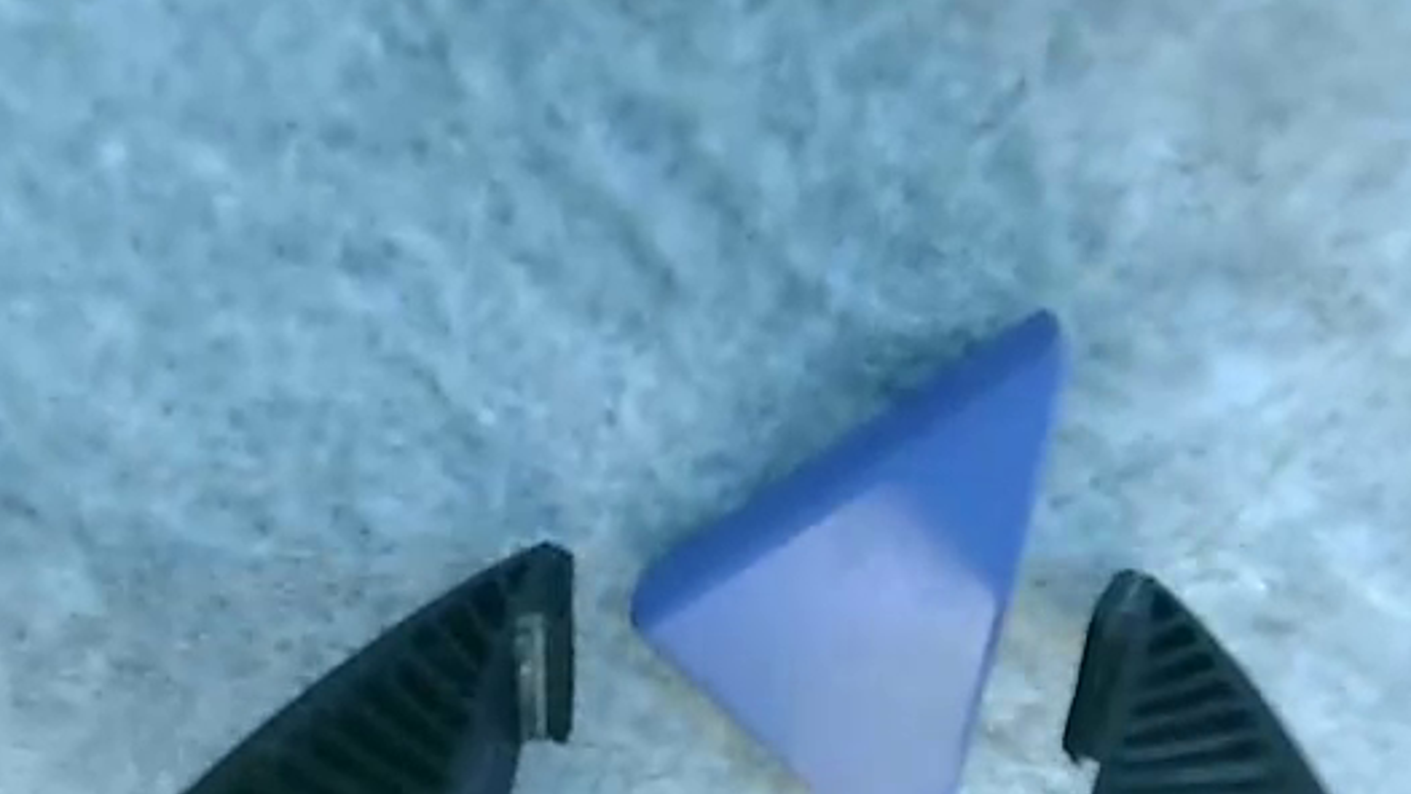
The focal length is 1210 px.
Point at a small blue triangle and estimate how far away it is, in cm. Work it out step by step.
Position in the image: (835, 610)
Endpoints: (713, 523), (1006, 603)
Apparent size = √((1006 − 713)² + (603 − 523)²) = 304 px
Physical size ≈ 2.7 cm
Distance = focal length × physical size / apparent size = 1210 × 2.7 / 304 = 10.7 cm
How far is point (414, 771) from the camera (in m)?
0.090
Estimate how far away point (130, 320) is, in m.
0.109
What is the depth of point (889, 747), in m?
0.118
